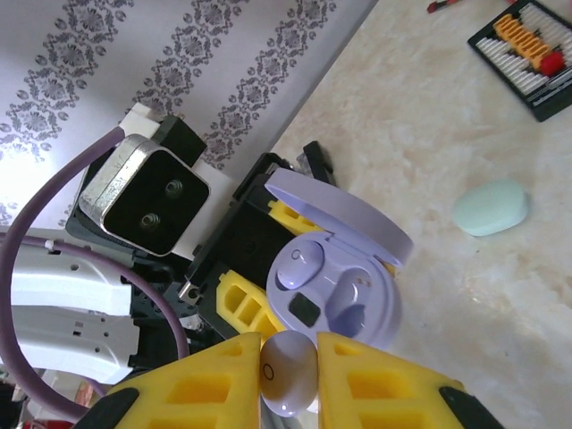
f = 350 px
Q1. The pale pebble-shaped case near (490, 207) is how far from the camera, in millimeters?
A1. I'd say 298mm.

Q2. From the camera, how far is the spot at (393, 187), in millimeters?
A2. Maybe 416mm.

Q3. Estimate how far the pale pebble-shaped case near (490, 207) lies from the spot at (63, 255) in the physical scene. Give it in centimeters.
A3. It comes to 34.8cm.

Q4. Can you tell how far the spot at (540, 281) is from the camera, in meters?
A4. Looks like 0.272m.

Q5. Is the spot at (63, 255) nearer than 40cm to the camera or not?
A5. Yep.

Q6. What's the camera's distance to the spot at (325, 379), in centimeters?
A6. The spot at (325, 379) sits about 6.7cm away.

